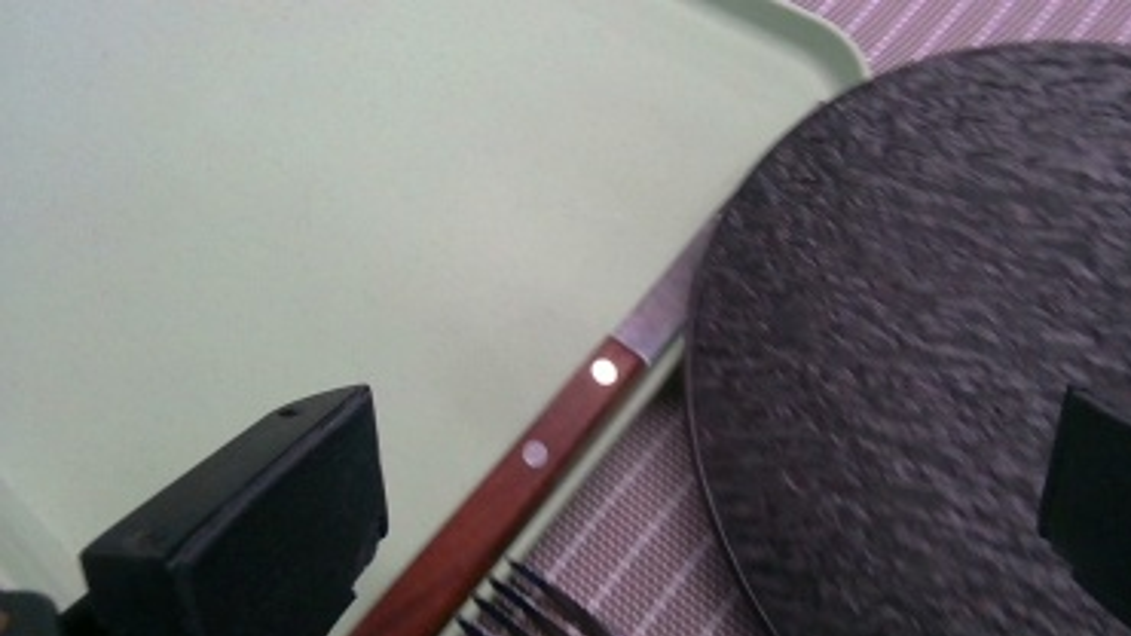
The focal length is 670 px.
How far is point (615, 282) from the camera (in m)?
0.196
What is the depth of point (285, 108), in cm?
22.8
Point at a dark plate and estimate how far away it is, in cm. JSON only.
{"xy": [1007, 236], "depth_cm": 18.3}
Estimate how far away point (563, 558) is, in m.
0.168
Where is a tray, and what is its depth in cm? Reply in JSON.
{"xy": [340, 191], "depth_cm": 21.3}
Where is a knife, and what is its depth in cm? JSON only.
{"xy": [398, 628], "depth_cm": 15.1}
